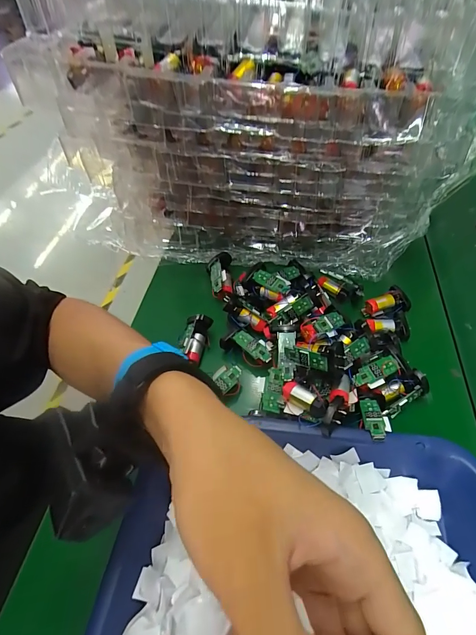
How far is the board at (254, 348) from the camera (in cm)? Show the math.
Edges: (234, 333), (271, 359)
Real size ≈ 4.3 cm
Apparent size = √((271 − 234)² + (359 − 333)²) = 45 px
Focal length ≈ 330 px
Distance from the camera = focal length × real size / apparent size = 330 × 4.3 / 45 = 31.5 cm
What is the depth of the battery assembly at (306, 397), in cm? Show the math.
Edges: (282, 386), (325, 411)
Real size ≈ 3.9 cm
Apparent size = √((325 − 282)² + (411 − 386)²) = 50 px
Distance from the camera = focal length × real size / apparent size = 330 × 3.9 / 50 = 25.7 cm
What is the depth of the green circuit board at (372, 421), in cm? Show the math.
Edges: (366, 398), (378, 440)
Real size ≈ 3.5 cm
Apparent size = √((378 − 366)² + (440 − 398)²) = 44 px
Distance from the camera = focal length × real size / apparent size = 330 × 3.5 / 44 = 26.2 cm
